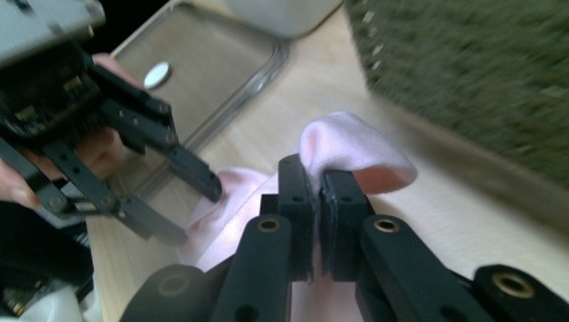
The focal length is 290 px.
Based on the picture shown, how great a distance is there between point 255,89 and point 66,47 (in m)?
0.126

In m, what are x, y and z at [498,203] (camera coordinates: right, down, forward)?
(0.094, 0.019, 0.126)

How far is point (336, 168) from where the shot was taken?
10.1cm

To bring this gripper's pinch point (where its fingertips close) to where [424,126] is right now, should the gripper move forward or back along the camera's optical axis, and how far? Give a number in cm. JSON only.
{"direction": "forward", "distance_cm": 4.7}

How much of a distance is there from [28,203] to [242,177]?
0.112 meters

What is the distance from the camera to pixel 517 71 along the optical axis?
0.098m

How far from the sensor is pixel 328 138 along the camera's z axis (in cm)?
10.6

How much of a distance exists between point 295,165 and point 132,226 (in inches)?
4.42

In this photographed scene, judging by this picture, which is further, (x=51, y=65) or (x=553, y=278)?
(x=51, y=65)

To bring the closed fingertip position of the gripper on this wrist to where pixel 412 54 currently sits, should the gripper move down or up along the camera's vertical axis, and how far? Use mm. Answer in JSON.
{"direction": "up", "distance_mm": 55}

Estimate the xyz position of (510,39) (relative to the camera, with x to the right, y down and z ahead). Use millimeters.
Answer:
(72, -38, 92)

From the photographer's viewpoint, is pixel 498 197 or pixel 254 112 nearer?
pixel 498 197

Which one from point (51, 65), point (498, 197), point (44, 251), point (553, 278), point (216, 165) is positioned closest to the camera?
point (553, 278)

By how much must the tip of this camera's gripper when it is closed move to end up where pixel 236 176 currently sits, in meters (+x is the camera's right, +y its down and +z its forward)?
(-0.040, 0.004, 0.080)

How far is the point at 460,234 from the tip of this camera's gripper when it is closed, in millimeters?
74

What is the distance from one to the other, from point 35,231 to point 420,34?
0.506 metres

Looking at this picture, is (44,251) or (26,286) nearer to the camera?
(44,251)

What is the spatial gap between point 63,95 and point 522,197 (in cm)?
24.0

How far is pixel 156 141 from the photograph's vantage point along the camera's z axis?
181 millimetres

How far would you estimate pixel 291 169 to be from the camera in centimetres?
9.6

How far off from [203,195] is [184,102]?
0.127 metres

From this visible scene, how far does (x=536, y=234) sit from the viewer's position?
11.5cm

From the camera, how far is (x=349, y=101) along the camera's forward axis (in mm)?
193

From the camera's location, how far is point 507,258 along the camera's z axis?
0.377ft

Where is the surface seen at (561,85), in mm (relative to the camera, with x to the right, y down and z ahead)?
(87, -23, 91)

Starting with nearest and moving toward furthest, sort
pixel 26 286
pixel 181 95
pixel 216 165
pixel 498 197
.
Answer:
pixel 498 197 → pixel 216 165 → pixel 181 95 → pixel 26 286

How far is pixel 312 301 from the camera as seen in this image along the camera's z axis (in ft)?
0.436
